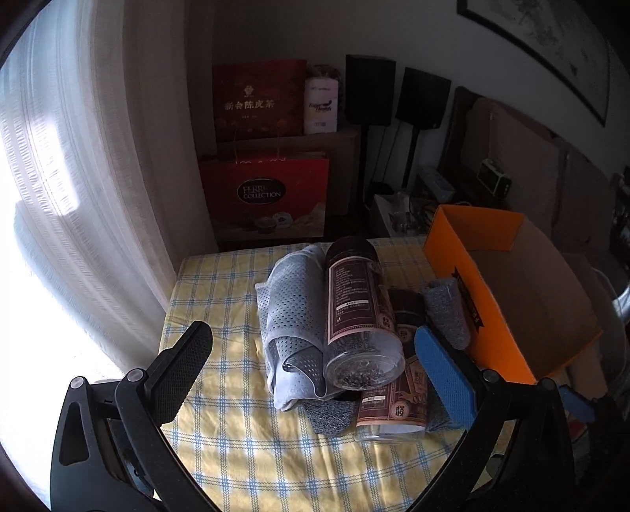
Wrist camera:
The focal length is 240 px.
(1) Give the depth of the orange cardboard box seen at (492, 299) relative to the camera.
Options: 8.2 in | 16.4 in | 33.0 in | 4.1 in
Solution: 8.2 in
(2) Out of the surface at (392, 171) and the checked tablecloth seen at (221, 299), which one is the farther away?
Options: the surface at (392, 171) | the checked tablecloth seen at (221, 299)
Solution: the surface at (392, 171)
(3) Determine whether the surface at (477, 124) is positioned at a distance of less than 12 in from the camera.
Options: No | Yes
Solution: No
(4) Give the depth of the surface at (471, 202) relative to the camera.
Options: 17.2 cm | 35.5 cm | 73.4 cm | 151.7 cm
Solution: 73.4 cm
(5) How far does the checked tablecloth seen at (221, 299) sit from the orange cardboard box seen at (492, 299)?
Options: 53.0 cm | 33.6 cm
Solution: 33.6 cm
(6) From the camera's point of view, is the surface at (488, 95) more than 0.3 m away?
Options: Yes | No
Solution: Yes
